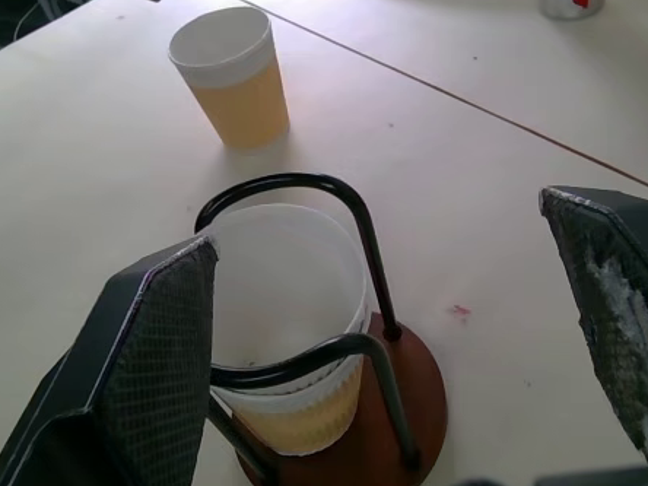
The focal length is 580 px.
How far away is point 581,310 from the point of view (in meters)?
0.089

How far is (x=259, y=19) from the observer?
378 mm

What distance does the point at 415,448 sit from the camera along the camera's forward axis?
0.243m

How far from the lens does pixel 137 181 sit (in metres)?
0.416

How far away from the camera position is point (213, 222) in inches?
8.48

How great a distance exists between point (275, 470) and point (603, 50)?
36.5cm

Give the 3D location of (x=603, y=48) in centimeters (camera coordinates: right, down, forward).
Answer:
(20.5, -14.3, 41.0)

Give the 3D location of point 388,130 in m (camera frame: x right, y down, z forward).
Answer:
(0.045, -0.079, 0.398)

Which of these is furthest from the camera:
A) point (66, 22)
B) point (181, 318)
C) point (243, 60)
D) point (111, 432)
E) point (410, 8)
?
point (66, 22)

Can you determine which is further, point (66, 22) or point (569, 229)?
point (66, 22)

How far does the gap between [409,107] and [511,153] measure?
8.6 centimetres

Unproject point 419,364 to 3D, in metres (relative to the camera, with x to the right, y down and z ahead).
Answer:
(0.045, 0.057, 0.277)

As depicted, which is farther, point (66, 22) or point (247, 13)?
point (66, 22)

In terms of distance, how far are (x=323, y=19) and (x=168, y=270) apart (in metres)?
0.470

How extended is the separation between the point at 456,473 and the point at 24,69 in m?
0.559

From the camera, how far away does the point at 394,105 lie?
414 mm

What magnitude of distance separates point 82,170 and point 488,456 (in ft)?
1.136

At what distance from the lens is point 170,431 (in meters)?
0.077

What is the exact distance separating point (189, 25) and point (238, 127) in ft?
0.248

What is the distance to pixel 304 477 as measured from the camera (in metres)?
0.249

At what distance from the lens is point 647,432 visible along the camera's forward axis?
7.2 centimetres

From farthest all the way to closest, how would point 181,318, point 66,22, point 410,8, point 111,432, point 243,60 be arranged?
point 66,22
point 410,8
point 243,60
point 181,318
point 111,432

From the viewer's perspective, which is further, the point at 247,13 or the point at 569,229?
the point at 247,13
